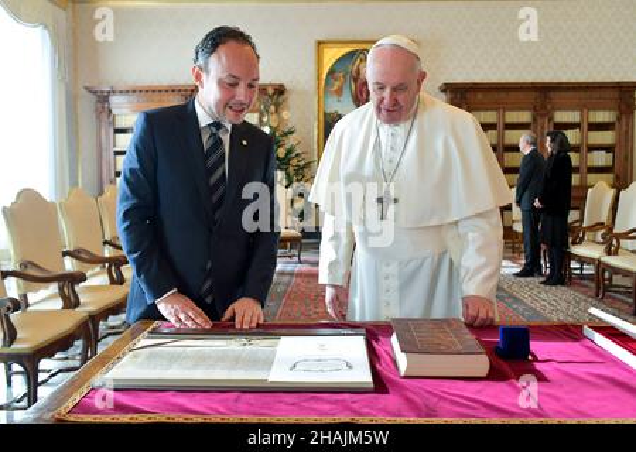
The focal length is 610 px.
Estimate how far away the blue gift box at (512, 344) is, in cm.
150.7
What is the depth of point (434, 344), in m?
1.360
